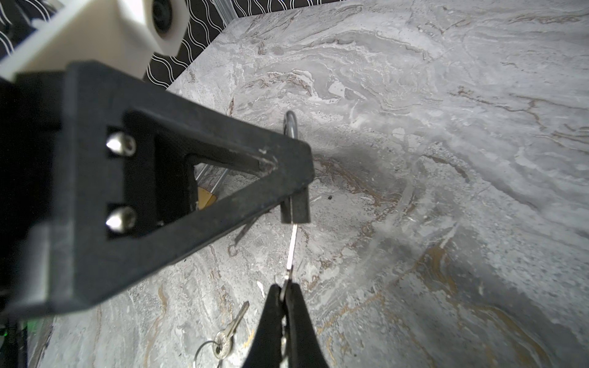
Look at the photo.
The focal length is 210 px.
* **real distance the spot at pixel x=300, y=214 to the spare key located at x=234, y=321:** 15.1 centimeters
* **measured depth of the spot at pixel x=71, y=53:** 8.2 centimeters
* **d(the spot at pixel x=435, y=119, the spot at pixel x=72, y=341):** 46.3 centimeters
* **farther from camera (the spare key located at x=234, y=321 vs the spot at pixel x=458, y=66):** the spot at pixel x=458, y=66
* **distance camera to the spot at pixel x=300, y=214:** 8.4 centimeters
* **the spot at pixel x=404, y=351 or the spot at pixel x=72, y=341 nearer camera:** the spot at pixel x=404, y=351
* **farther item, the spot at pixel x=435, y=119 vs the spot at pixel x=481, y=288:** the spot at pixel x=435, y=119
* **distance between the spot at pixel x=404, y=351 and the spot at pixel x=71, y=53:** 22.8 centimeters
